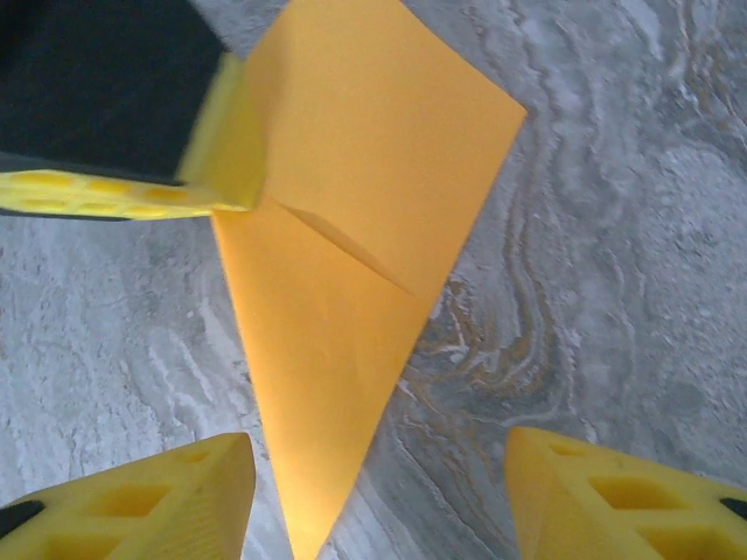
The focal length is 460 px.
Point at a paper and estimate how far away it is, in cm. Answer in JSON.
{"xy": [390, 134], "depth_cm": 18.1}
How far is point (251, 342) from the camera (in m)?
0.158
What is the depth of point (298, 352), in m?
0.157
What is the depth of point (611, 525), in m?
0.059
